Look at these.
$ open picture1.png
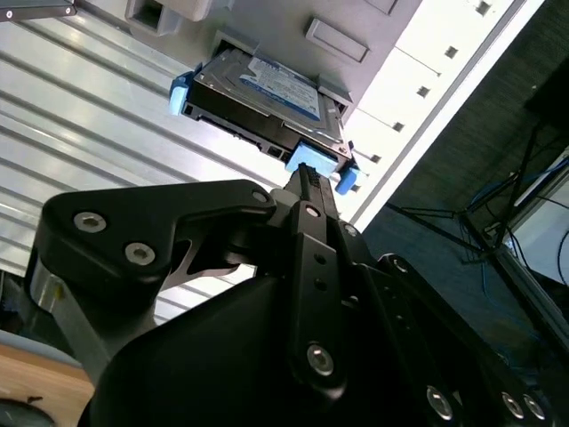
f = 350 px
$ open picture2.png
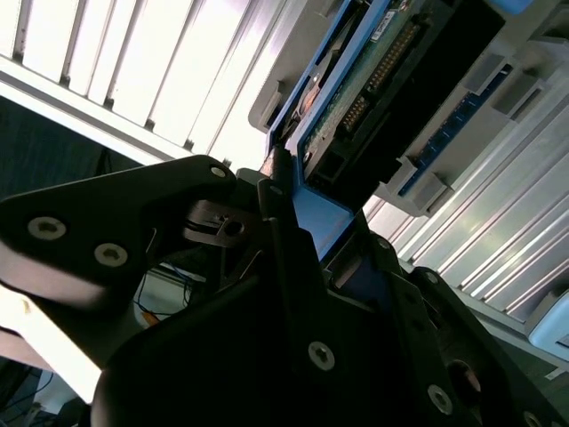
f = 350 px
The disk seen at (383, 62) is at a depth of 117 mm.
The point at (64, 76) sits 311 mm from the camera.
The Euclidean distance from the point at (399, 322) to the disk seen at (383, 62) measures 83 mm.
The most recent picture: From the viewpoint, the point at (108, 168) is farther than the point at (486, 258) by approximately 748 mm.
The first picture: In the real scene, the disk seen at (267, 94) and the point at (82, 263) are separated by 178 mm, point to point.
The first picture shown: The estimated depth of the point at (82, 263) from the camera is 71 mm.
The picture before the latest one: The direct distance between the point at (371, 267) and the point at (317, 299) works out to 27 mm.
